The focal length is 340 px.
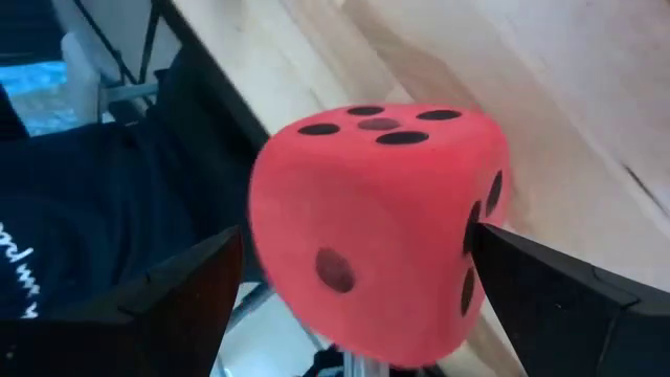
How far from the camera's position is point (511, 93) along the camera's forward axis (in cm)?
13.3

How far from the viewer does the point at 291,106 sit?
209mm

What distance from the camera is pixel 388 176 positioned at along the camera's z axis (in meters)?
0.086

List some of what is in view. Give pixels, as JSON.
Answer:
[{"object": "red die", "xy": [376, 231]}]

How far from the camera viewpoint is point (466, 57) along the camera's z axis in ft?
0.452

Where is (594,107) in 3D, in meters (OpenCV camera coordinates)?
(0.091, -0.028, 0.119)

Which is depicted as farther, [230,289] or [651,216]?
[651,216]

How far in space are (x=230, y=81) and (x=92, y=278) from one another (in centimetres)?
36.0

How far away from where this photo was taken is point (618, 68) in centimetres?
11.1

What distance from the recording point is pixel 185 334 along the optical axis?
73 mm

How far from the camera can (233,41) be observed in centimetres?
21.8

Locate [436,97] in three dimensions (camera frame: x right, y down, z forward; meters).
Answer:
(0.045, -0.040, 0.152)

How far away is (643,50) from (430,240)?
93mm

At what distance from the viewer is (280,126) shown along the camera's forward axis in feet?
0.730

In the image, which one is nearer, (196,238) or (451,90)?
(451,90)

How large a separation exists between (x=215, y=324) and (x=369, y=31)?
0.452 ft

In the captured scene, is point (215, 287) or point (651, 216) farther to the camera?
point (651, 216)

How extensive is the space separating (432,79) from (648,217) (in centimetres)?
9.5
